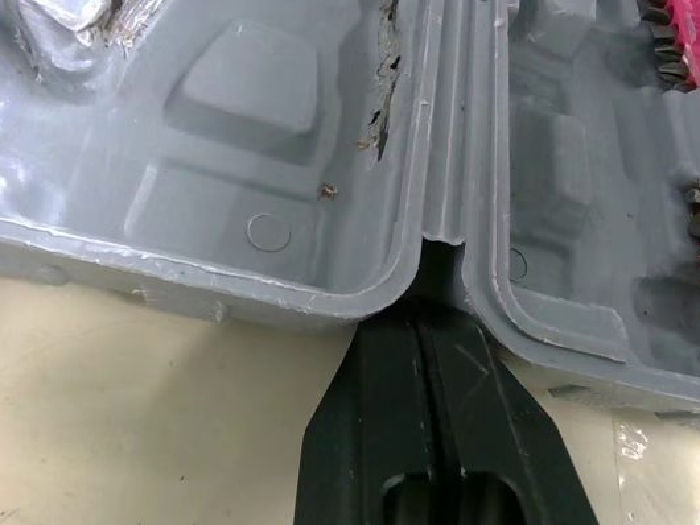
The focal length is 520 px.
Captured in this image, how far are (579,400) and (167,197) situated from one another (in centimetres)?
8.7

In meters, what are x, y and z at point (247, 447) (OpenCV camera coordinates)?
(-0.016, 0.030, 0.083)

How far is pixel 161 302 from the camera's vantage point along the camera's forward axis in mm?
86

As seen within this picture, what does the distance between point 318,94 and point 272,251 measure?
1.47 inches

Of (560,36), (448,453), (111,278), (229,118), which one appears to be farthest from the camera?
(560,36)

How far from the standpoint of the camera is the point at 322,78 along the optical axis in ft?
0.37

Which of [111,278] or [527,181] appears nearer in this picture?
[111,278]

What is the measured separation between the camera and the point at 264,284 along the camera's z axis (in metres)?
0.08

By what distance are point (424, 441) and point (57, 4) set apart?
93 mm

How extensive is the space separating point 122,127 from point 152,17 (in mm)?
25

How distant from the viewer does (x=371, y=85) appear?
0.11m

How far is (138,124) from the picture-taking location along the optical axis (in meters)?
0.10

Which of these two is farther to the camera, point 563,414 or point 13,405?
point 563,414

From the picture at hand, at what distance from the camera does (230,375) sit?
0.09m

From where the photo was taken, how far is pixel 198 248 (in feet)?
0.31

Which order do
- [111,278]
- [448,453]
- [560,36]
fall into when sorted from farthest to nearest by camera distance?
[560,36]
[111,278]
[448,453]

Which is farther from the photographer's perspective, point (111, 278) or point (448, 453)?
point (111, 278)

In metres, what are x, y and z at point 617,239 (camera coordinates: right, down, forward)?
(0.061, -0.005, 0.117)

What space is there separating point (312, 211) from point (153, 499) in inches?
2.19

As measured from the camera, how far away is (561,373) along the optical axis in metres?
0.09

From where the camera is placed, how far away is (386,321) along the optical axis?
8.2 centimetres

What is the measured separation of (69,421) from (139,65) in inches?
2.64

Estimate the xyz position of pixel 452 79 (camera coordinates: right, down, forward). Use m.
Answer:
(0.020, -0.036, 0.102)
